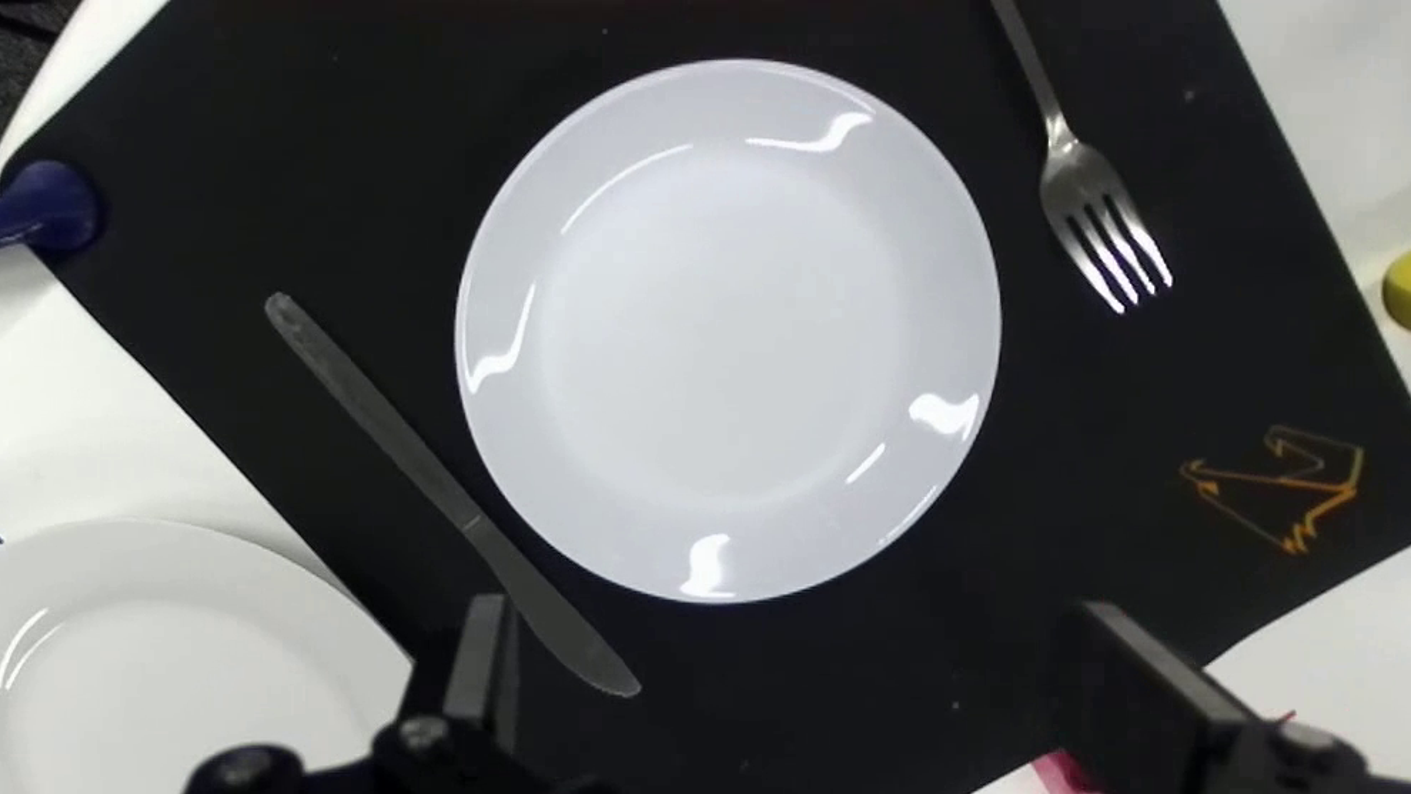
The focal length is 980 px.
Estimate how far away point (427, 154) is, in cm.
34.4
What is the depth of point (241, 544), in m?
0.38
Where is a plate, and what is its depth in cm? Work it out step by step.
Pixel: (731, 344)
Edges: (532, 527), (924, 135)
Apparent size = sqrt((924 - 532)^2 + (527 - 135)^2) = 554 px
Actual size: about 19.3 cm
Distance from the camera = focal length * actual size / apparent size = 980 * 19.3 / 554 = 34.1 cm
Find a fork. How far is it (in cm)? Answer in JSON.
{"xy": [1063, 150], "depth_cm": 33.2}
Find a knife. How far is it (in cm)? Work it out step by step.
Pixel: (468, 514)
Edges: (266, 301), (624, 697)
Apparent size = sqrt((624 - 266)^2 + (697 - 301)^2) = 534 px
Actual size: about 21.6 cm
Distance from the camera = focal length * actual size / apparent size = 980 * 21.6 / 534 = 39.6 cm
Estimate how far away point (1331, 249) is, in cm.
34.2
